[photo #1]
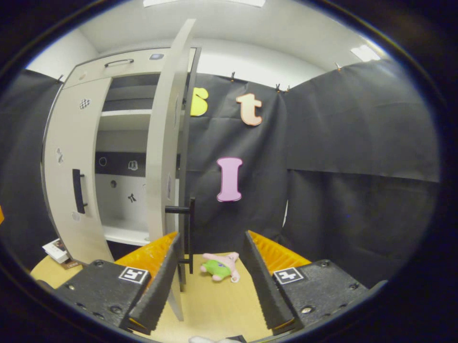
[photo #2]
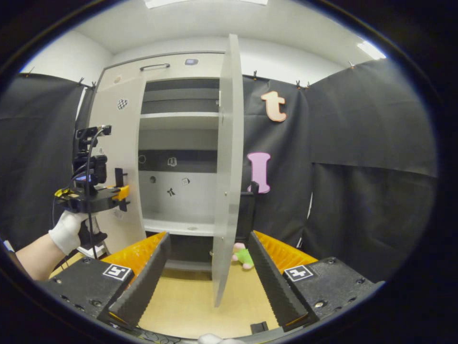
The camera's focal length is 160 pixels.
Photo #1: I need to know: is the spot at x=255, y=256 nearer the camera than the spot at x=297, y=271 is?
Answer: No.
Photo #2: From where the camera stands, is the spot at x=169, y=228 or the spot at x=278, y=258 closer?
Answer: The spot at x=278, y=258 is nearer the lens.
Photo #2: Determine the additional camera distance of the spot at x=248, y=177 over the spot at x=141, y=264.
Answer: By about 110.1 cm.
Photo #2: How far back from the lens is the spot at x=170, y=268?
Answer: 56.6 cm or so.
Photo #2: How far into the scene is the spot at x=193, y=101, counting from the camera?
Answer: Close to 71.3 cm.
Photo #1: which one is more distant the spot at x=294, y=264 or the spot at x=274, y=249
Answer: Farther: the spot at x=274, y=249
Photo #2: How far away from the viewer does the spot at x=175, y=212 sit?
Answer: Maybe 85.8 cm.
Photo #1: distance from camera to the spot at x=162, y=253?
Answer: 9.4 cm from the camera.
